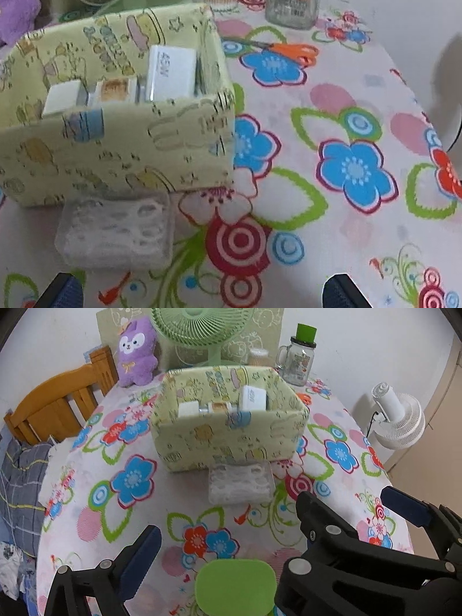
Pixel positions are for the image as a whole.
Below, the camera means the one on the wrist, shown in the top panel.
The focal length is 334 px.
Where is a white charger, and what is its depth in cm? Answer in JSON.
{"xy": [175, 70], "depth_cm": 29.7}
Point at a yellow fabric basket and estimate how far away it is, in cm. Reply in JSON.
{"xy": [107, 152], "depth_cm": 22.1}
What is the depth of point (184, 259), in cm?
24.4
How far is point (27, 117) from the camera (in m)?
0.284
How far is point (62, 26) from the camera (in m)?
0.283
